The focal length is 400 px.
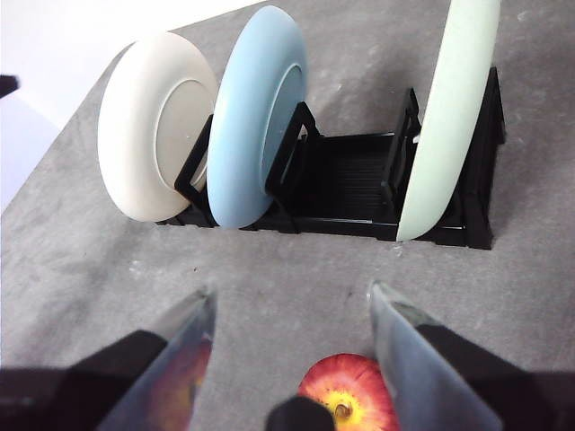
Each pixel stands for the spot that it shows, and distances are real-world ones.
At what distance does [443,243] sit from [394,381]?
0.804ft

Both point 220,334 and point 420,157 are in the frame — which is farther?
point 220,334

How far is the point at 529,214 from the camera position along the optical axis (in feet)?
1.037

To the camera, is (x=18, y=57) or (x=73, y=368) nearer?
(x=73, y=368)

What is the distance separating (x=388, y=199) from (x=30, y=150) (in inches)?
33.10

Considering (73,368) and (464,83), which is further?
(464,83)

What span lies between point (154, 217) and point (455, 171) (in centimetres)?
31.9

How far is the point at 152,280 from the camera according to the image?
1.577 ft

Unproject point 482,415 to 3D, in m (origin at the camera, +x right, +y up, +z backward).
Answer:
(0.033, -0.035, -0.072)

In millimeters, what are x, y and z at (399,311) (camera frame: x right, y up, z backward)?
(28, -26, -109)

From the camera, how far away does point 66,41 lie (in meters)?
0.875

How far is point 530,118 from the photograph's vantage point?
0.359 m

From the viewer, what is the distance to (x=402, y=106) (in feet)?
1.106

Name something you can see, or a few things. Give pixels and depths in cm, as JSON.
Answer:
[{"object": "apple", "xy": [349, 405], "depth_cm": 24.8}]

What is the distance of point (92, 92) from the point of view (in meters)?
0.911

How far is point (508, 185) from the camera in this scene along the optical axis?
0.336 metres

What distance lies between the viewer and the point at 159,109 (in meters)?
0.392

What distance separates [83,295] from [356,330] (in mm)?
378
